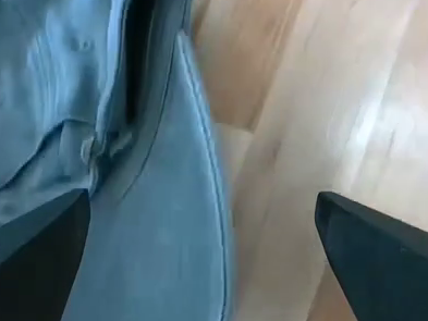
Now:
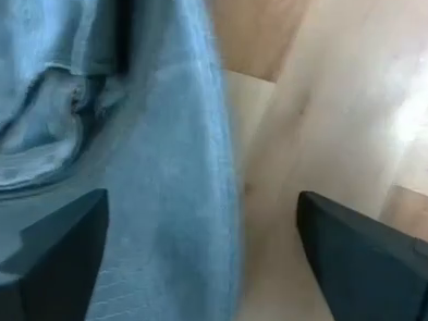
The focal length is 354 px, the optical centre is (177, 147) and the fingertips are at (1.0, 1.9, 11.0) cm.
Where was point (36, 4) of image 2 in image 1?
[51, 62]
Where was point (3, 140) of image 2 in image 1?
[23, 179]
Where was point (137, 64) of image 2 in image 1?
[144, 118]
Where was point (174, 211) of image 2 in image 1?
[178, 241]
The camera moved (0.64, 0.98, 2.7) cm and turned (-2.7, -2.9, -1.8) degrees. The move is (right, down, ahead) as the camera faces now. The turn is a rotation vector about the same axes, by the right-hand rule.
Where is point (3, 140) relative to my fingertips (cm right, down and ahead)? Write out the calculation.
In image 1: (23, 179)
Lens distortion: small
With the camera's turn undone = (23, 179) rotated by (2.7, 2.9, 1.8) degrees = (44, 157)
Parallax in x = 44 - 3 = 41 px
Pixels from centre = 44 - 177 = -133 px
Depth = (focal length * move right - pixels from centre * move ahead) / parallax = (354 * 0.64 - (-133) * 2.7) / 41 = (226.56 - (-359.1)) / 41 = 585.66 / 41 = 14.3 cm
Right of the camera = (x - centre x) * depth / focal length = (3 - 177) * 14.3 / 354 = -7.0 cm
Down from the camera = (y - centre y) * depth / focal length = (140 - 147) * 14.3 / 354 = -0.3 cm
From the fingertips = (right, down, depth) - fingertips = (-7.0, -0.3, 14.3) - (1.0, 1.9, 11.0) = (-8.0, -2.2, 3.3) cm
If I closed now, would that point be between the fingertips? no
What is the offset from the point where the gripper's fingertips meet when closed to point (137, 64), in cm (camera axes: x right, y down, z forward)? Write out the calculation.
In image 1: (144, 118)
Lens distortion: small
With the camera's turn undone = (144, 118) rotated by (2.7, 2.9, 1.8) degrees = (163, 101)
Parallax in y = 101 - 64 = 37 px
Pixels from centre = 101 - 147 = -46 px
Depth = (focal length * move down - pixels from centre * move ahead) / parallax = (354 * 0.98 - (-46) * 2.7) / 37 = (346.92 - (-124.2)) / 37 = 471.12 / 37 = 12.7 cm
Right of the camera = (x - centre x) * depth / focal length = (137 - 177) * 12.7 / 354 = -1.4 cm
Down from the camera = (y - centre y) * depth / focal length = (64 - 147) * 12.7 / 354 = -3.0 cm
From the fingertips = (right, down, depth) - fingertips = (-1.4, -3.0, 12.7) - (1.0, 1.9, 11.0) = (-2.4, -4.9, 1.7) cm
If I closed now, would that point be between the fingertips? no
